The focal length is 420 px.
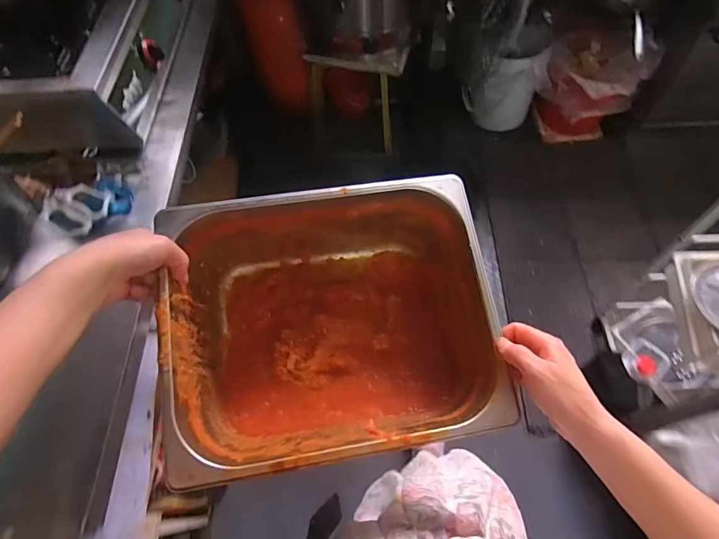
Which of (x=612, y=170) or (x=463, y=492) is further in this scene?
(x=612, y=170)

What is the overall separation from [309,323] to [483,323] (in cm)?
21.2

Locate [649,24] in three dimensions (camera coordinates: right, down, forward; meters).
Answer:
(0.986, -0.832, 1.440)

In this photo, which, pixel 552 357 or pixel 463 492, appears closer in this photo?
pixel 552 357

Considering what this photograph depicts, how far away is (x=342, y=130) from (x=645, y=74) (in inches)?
46.45

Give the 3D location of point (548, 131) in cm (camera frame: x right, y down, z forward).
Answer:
(82.0, -59.6, 183.5)

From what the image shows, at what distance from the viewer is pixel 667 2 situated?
1.365 meters

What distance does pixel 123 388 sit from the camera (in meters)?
0.697

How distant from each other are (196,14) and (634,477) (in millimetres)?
1400

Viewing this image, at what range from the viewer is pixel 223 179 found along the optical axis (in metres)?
1.771

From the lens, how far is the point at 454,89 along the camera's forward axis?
1729mm

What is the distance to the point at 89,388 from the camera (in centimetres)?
65.1

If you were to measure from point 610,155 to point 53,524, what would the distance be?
2.003 m

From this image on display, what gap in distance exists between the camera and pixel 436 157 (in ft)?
6.063

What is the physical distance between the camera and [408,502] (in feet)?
1.706

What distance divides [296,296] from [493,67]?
146.4cm

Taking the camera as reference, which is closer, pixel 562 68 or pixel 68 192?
pixel 68 192

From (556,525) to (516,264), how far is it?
0.823m

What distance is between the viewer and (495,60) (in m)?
1.586

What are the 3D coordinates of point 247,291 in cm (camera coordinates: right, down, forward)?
(-14.4, 2.9, 54.6)

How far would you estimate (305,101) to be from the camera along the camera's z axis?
1921mm

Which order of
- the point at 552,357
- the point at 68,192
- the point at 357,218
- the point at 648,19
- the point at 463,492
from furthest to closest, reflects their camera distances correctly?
1. the point at 648,19
2. the point at 68,192
3. the point at 463,492
4. the point at 357,218
5. the point at 552,357

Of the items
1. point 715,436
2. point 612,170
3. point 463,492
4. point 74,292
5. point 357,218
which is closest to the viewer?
point 74,292
